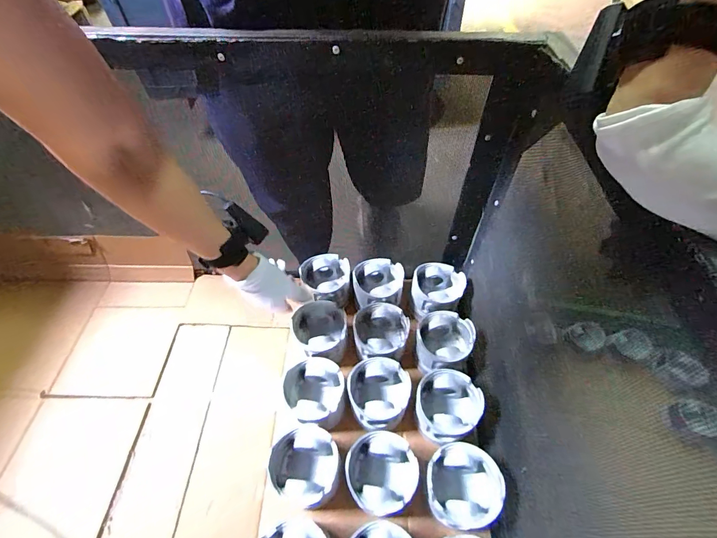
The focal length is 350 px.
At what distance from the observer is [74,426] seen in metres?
0.580

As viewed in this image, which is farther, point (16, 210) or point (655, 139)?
point (16, 210)

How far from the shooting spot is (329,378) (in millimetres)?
559

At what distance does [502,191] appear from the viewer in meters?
0.504

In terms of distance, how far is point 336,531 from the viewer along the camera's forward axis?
47.6 cm

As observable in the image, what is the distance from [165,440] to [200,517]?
0.124 metres

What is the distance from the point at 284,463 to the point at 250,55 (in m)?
0.554

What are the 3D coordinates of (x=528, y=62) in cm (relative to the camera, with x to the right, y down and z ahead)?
(19.6, -23.7, 39.1)

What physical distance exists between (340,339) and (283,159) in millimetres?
340

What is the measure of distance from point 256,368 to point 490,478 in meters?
0.406

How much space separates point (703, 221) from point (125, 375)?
2.579 ft

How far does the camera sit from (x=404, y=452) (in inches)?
19.43

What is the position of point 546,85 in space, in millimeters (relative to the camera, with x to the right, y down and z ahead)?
(210, -206, 382)

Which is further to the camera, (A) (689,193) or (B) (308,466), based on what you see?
(B) (308,466)

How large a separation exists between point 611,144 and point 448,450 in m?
0.420

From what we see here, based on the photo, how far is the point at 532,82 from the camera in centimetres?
39.6

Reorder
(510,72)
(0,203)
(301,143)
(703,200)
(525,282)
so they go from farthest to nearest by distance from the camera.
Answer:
(0,203) → (301,143) → (525,282) → (510,72) → (703,200)

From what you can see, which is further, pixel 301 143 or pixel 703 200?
pixel 301 143

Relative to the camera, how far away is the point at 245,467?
21.46 inches

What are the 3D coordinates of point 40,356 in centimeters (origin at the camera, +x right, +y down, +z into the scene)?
(-57.1, 15.5, 65.2)

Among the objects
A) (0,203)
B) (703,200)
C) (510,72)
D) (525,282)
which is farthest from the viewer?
(0,203)

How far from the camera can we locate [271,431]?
0.576 meters

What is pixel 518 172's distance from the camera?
1.495ft
